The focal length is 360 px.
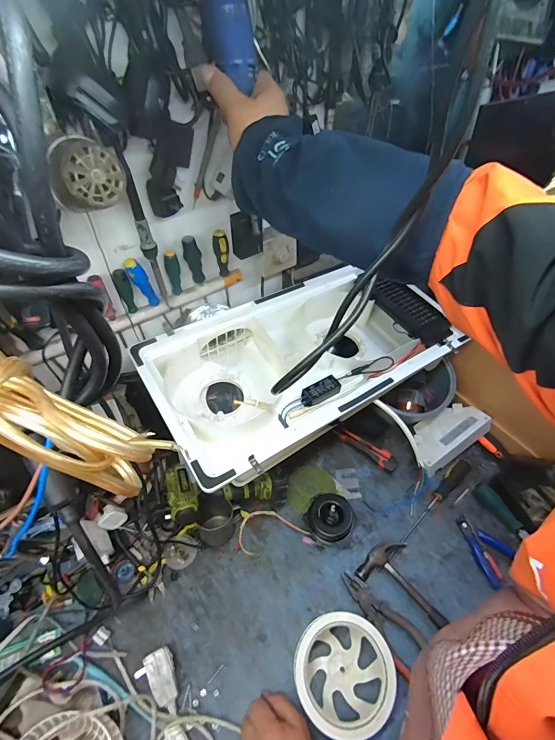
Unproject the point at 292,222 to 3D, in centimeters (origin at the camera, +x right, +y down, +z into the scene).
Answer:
(1.6, -15.6, 38.2)

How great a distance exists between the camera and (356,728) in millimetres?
485

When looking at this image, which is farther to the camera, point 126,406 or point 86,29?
point 126,406

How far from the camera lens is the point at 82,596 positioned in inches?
24.84

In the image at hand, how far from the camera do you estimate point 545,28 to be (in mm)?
690

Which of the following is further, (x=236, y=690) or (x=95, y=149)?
(x=236, y=690)

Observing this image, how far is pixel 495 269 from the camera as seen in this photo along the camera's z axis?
255 millimetres

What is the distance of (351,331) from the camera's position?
0.822m

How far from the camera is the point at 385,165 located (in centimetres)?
30.6

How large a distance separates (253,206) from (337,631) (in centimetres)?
64.2

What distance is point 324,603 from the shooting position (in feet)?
2.061

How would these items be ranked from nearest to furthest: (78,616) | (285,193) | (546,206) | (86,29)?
1. (546,206)
2. (285,193)
3. (86,29)
4. (78,616)

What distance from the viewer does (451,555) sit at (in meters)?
0.665

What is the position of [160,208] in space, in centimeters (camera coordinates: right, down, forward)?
(-18.7, -26.1, 59.2)

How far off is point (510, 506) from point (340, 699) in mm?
469

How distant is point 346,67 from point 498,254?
21.80 inches

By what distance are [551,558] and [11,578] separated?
2.667 feet

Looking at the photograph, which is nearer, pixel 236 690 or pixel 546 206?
pixel 546 206

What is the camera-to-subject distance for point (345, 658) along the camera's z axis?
56.1cm

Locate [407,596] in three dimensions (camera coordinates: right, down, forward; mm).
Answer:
(228, 394, 619)

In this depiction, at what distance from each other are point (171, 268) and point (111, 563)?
1.780 feet

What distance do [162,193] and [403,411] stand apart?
0.613m

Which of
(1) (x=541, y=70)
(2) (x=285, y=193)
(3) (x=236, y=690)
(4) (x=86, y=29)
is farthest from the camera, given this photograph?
(1) (x=541, y=70)
